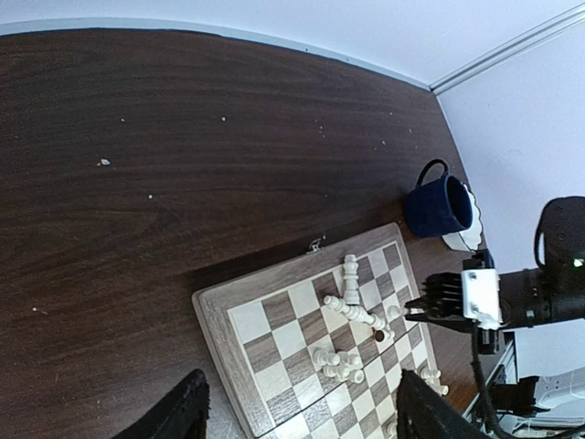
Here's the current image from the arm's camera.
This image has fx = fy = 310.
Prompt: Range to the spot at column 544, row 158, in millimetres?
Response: 563 mm

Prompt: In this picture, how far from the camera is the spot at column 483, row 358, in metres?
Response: 0.560 m

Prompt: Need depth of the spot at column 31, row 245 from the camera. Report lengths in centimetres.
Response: 18.5 cm

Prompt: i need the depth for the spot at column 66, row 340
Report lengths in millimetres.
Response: 187 mm

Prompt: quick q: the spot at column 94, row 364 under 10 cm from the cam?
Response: No

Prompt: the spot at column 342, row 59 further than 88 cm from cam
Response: No

